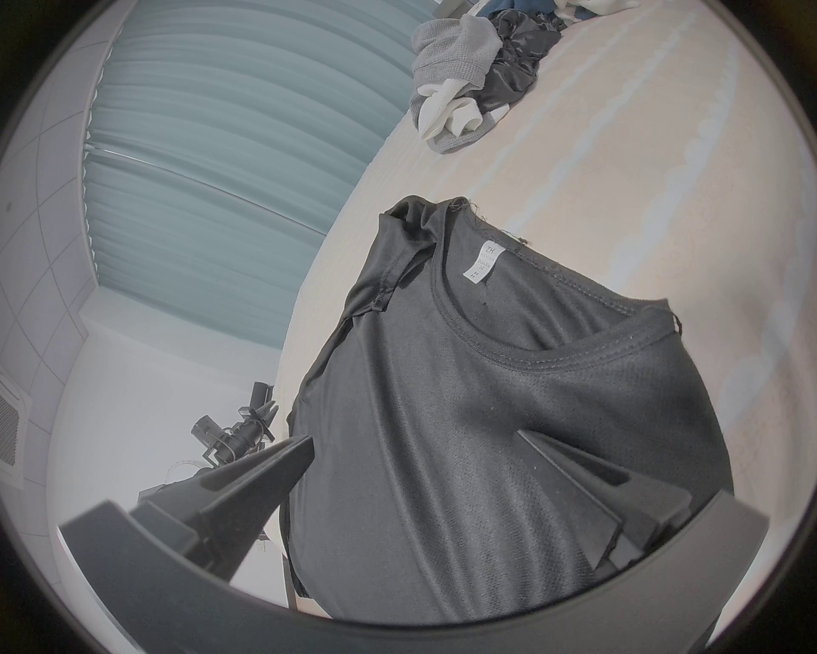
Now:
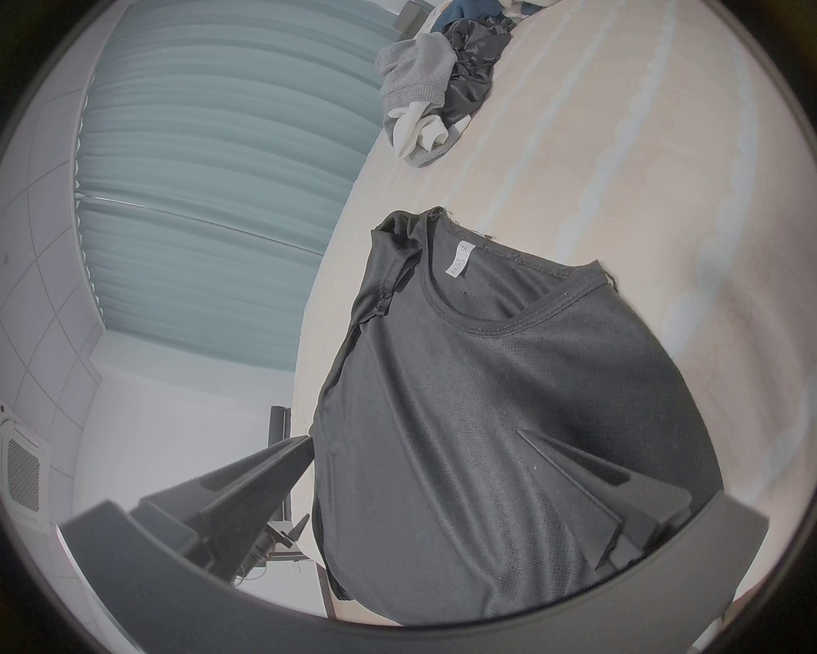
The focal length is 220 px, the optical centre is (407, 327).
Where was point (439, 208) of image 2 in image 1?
[463, 199]
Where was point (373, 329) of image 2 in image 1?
[367, 325]
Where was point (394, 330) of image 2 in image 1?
[391, 331]
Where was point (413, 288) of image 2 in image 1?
[420, 287]
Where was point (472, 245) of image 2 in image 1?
[502, 248]
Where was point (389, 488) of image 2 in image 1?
[364, 506]
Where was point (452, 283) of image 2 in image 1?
[468, 289]
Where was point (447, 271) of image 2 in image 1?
[465, 274]
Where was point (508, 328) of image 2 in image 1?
[543, 364]
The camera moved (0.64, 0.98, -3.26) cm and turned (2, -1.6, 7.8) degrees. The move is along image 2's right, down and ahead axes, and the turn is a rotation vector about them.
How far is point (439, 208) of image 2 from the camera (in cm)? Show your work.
Same point in image 1: (463, 199)
Lens distortion: too large to triangulate
Depth by eye ~ 22.0 cm
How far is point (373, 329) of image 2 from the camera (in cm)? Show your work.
Same point in image 1: (367, 325)
Lens distortion: small
With the camera's turn undone = (367, 325) rotated by (-2, 1.6, -7.8) degrees = (374, 338)
Shift in y = 338 - 329 = 9 px, too small to triangulate
Depth by eye ~ 28.5 cm
